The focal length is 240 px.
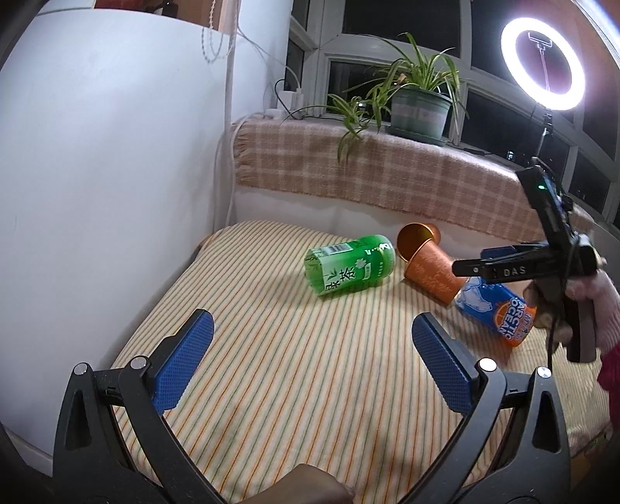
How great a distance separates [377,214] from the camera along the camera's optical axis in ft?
1.454

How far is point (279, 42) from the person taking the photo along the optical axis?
1.606 feet

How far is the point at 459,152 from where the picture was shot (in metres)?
0.415

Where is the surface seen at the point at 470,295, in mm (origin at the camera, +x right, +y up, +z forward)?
(217, -68, 265)

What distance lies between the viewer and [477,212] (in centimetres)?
38.0

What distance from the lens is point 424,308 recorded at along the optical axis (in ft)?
0.979

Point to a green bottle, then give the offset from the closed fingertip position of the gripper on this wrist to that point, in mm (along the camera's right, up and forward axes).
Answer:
(350, 266), offset (51, 8, 165)

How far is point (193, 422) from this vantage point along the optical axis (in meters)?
0.148

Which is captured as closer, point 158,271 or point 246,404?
point 246,404

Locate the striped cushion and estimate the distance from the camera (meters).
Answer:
(271, 387), 0.194 meters

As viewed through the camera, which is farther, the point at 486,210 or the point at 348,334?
the point at 486,210

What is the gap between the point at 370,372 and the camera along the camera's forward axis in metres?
0.215

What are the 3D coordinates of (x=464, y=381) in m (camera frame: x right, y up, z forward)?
(0.052, -0.046, 0.058)

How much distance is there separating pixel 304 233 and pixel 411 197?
214 millimetres

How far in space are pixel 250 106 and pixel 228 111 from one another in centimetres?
8.5

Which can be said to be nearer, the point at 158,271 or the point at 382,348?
the point at 382,348

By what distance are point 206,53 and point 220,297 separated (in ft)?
1.315

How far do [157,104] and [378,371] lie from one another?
430mm

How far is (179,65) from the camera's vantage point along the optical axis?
0.787 ft
